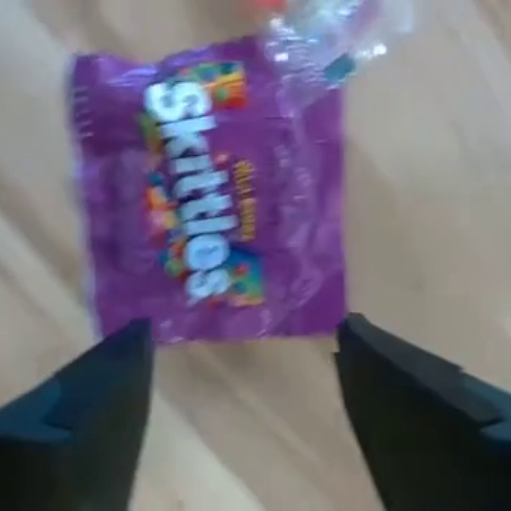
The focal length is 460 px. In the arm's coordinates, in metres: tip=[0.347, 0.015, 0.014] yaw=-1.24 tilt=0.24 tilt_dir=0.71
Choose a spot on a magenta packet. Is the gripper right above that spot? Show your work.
Magenta packet: at (212, 161)
Going straight down, the gripper lands at: (247, 311)
Offset right in the picture ≈ -0.010 m
Offset up in the picture ≈ 0.042 m
Picture right, in the arm's axes = (cos(yaw), sin(yaw)) = (cos(-1.24), sin(-1.24)) = (0.325, -0.946)
Picture up, in the arm's axes = (-sin(yaw), cos(yaw)) = (0.946, 0.325)
Move = offset right × picture right + offset up × picture up = -0.010 × (0.325, -0.946) + 0.042 × (0.946, 0.325) = (0.036, 0.023) m
New position = tip + move = (0.347, 0.015) + (0.036, 0.023) = (0.383, 0.038) m
Distance to move = √(0.036² + 0.023²) = 0.043 m
Lined up (within 0.02 m)? 0.043 ≥ 0.02, so no
